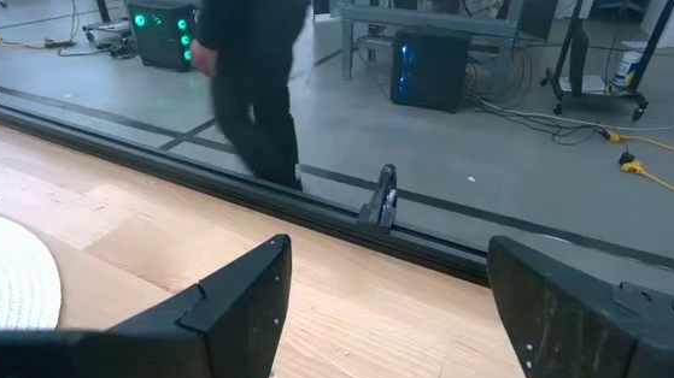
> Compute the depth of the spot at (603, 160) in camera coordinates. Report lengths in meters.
2.050
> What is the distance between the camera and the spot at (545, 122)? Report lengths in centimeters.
243.6
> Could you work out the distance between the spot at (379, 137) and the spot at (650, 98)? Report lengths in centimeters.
217.7
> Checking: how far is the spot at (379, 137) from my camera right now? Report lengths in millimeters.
2223
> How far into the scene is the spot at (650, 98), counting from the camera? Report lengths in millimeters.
2791
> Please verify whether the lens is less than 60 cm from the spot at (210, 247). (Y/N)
Y
